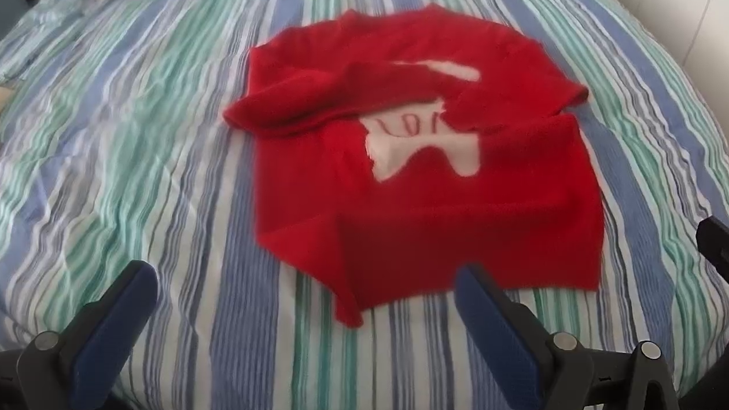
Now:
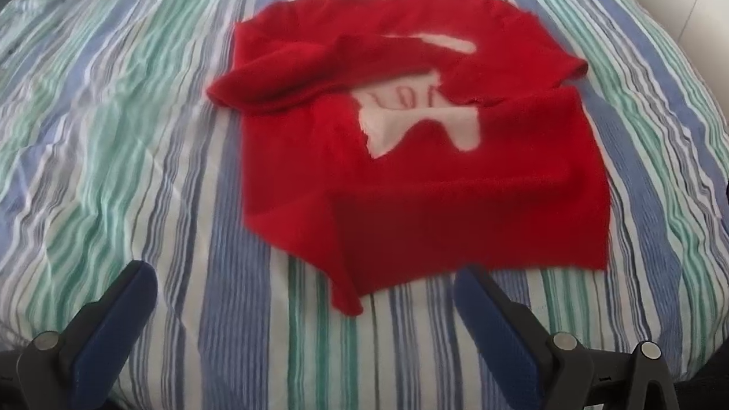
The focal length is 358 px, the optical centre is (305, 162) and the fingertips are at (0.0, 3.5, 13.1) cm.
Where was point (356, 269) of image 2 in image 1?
[358, 285]
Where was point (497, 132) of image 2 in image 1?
[497, 159]
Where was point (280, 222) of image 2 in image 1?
[289, 241]
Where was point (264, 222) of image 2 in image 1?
[274, 239]
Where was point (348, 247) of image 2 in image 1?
[351, 265]
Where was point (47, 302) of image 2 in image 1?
[65, 307]
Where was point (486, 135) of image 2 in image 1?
[486, 161]
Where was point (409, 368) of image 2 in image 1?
[405, 378]
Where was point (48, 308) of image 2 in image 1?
[66, 314]
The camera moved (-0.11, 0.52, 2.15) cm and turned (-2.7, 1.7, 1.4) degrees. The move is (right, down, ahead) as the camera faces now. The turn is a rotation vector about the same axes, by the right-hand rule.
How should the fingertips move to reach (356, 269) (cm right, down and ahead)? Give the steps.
Same point in image 1: (358, 285)
Lens distortion: small
Corrected for the turn = (358, 285) rotated by (2.7, -1.7, -1.4) degrees = (349, 265)
Shift in x = 349 − 356 = -7 px, too small to triangulate
Estimated depth ≈ 24.9 cm
Right of the camera ≈ 3.7 cm
Down from the camera ≈ 7.7 cm
Offset = (right, down, depth) − fingertips = (3.7, 7.7, 24.9) − (0.0, 3.5, 13.1) = (3.7, 4.2, 11.8) cm
Is that point where the fingertips would close? no
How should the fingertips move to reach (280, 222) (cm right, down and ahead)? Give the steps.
Same point in image 1: (289, 241)
Lens distortion: small
Corrected for the turn = (289, 241) rotated by (2.7, -1.7, -1.4) degrees = (280, 224)
Shift in y = 224 − 222 = 2 px, too small to triangulate
Estimated depth ≈ 26.7 cm
Right of the camera = (x − centre x) × depth ÷ focal length = (280 − 305) × 26.7 ÷ 358 = -1.9 cm
Down from the camera = (y − centre y) × depth ÷ focal length = (222 − 162) × 26.7 ÷ 358 = 4.5 cm
Offset = (right, down, depth) − fingertips = (-1.9, 4.5, 26.7) − (0.0, 3.5, 13.1) = (-1.9, 1.0, 13.6) cm
Is that point where the fingertips would close? no
